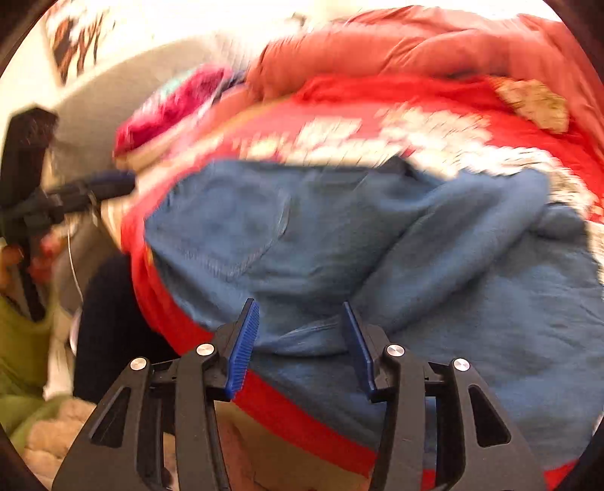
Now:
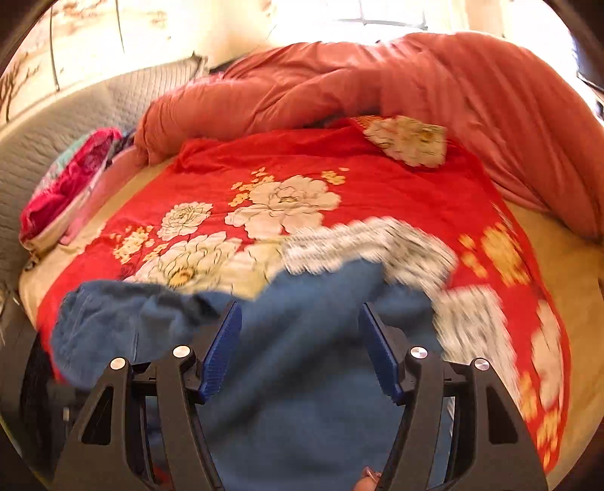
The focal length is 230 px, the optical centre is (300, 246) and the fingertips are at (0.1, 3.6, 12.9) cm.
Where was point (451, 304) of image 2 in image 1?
[598, 228]
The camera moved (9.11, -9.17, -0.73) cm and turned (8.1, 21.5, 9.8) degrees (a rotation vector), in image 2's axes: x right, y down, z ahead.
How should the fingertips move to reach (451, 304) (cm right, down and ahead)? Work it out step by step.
Same point in image 1: (598, 228)
Lens distortion: too large to triangulate
Estimated depth: about 16.6 cm
Right of the camera: about 13.3 cm
Down from the camera: about 5.2 cm
Offset = (right, down, depth) - fingertips = (13.3, 5.2, 16.6) - (0.1, 3.6, 12.9) = (13.2, 1.6, 3.7) cm
Between the fingers? no
